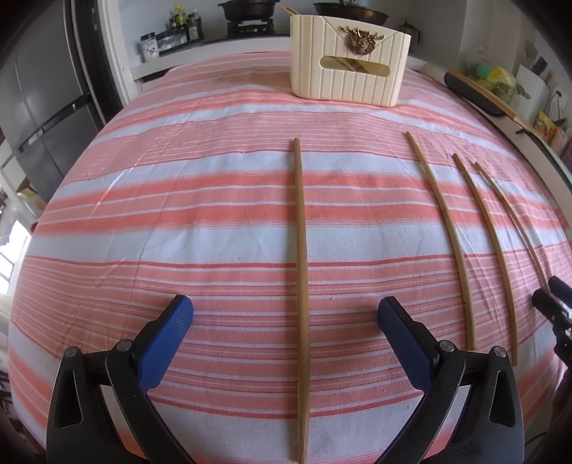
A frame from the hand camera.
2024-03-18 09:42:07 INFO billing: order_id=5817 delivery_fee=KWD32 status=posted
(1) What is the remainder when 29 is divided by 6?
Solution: Five
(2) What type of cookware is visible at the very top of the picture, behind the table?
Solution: Dark pans
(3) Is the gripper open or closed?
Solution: It is open.
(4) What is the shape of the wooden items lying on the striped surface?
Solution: They are long, thin and straight, like sticks.
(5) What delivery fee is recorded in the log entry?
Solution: The recorded delivery fee is KWD32.
(6) From the camera's point of view, is the cream holder located at (x=349, y=68) or the striped cloth located at (x=143, y=214) farther away?
Solution: the cream holder
(7) i need the depth for the surface at (x=287, y=267)
Use cm.
Solution: approx. 12.3cm
